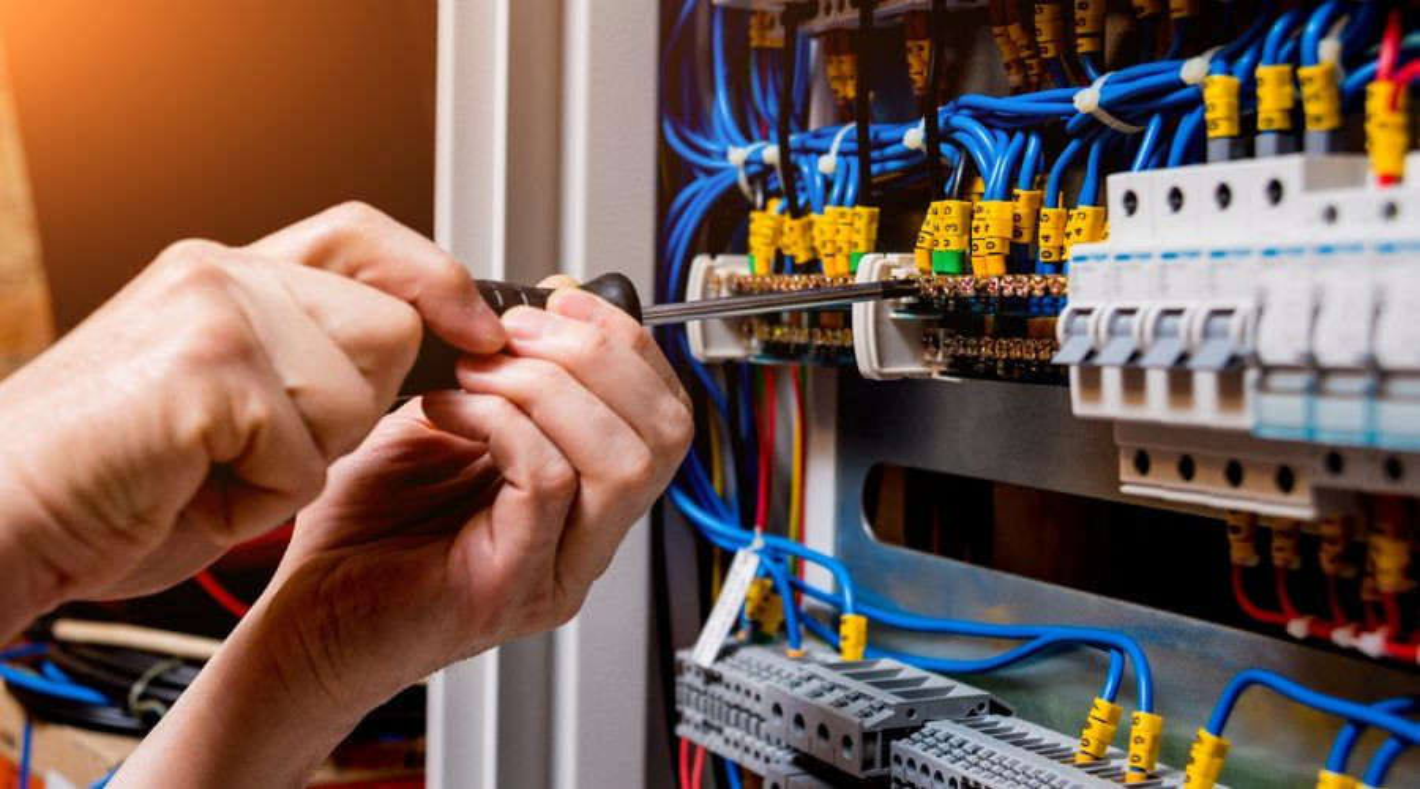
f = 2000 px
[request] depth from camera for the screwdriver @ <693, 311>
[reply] ~680 millimeters.
